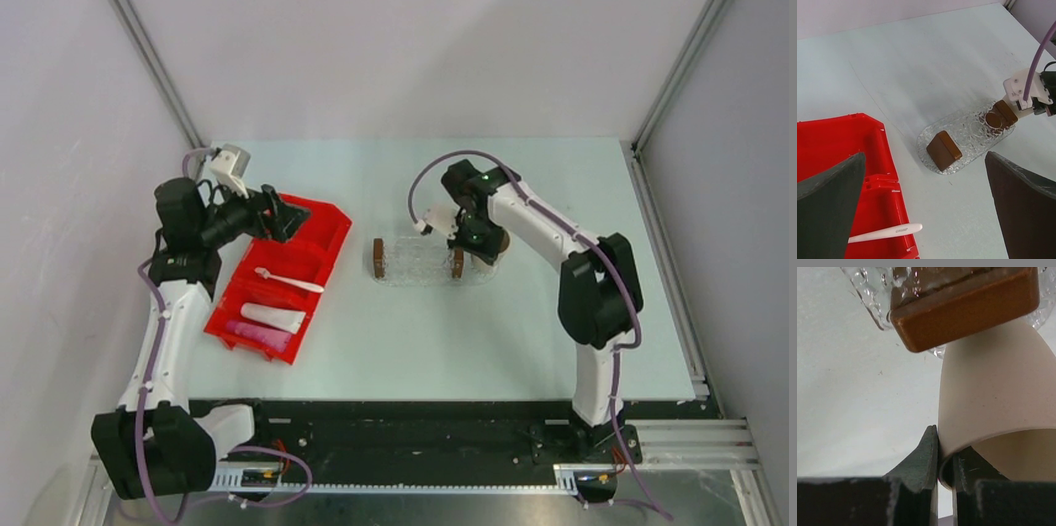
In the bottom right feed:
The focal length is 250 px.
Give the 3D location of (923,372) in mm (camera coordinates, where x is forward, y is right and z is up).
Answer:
(224, -2, 21)

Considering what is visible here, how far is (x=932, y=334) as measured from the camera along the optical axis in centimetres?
10.5

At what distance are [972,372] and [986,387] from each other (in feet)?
0.04

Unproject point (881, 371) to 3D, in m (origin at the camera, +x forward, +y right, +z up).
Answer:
(0.220, -0.038, 0.021)

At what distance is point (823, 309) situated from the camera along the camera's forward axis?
177 millimetres

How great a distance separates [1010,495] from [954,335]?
83mm

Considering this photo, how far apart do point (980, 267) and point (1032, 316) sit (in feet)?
0.37

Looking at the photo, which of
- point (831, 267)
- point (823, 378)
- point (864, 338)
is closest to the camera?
point (831, 267)

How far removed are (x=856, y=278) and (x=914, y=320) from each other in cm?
2.6

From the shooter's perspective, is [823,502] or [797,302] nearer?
[823,502]

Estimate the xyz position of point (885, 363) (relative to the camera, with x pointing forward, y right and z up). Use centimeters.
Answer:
(21.3, -3.3, 2.8)

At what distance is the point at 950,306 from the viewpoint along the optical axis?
0.10 m

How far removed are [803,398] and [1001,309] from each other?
0.653 ft

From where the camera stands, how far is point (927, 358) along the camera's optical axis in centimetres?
21.3

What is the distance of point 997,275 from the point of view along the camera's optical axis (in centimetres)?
9.3

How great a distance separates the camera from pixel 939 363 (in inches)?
8.57

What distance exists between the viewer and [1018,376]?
0.363 ft

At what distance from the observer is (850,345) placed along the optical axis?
199 mm

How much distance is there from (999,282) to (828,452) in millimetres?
274

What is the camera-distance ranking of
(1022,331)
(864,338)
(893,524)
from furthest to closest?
(864,338), (1022,331), (893,524)

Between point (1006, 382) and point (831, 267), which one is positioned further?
point (831, 267)

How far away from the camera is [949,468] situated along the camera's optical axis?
0.08m
